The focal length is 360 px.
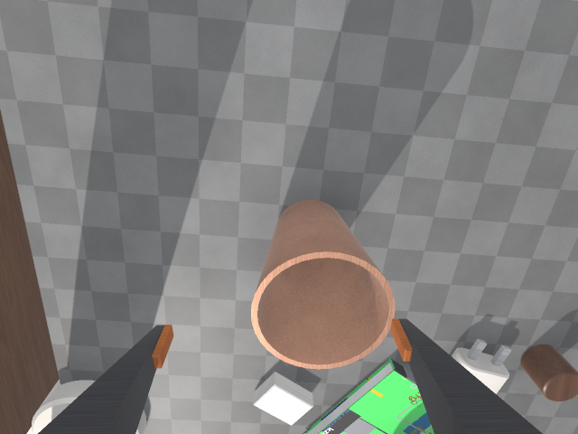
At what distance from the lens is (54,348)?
0.29 metres

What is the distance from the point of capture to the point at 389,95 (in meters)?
0.22

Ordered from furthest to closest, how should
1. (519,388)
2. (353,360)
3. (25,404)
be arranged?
(25,404) → (519,388) → (353,360)

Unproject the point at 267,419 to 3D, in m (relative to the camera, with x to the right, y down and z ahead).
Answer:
(-0.019, 0.185, 0.330)

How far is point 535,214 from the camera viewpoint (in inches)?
9.95

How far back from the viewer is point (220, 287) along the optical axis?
0.893 ft

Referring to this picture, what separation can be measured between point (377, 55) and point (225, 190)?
12.5cm

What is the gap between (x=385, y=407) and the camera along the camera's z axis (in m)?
0.31

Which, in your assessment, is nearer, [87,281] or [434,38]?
[434,38]

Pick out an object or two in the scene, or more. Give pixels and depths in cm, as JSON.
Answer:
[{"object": "plug", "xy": [484, 363], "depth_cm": 28.7}, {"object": "block", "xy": [283, 399], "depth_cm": 29.9}, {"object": "cup", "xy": [320, 292], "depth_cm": 22.9}, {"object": "cylinder", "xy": [551, 372], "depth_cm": 27.6}]

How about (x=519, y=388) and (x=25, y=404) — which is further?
(x=25, y=404)

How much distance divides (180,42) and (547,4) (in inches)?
8.16

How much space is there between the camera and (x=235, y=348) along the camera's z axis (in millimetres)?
296

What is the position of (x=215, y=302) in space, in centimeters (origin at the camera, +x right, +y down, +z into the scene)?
(-5.7, 6.6, 27.8)

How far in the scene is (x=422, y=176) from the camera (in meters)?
0.24

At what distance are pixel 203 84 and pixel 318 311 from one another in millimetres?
151

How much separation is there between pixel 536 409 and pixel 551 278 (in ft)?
0.47

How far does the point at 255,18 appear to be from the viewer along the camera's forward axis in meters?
0.20
